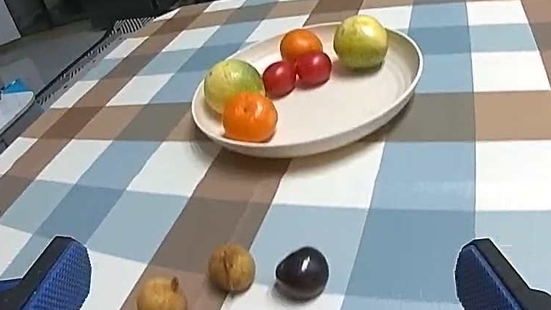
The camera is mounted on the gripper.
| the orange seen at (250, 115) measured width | 3.7 cm. |
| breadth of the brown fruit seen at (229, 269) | 2.4 cm. |
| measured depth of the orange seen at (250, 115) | 30.9 cm. |
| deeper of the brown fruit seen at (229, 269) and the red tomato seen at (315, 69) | The red tomato. |
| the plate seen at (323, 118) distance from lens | 32.8 cm. |
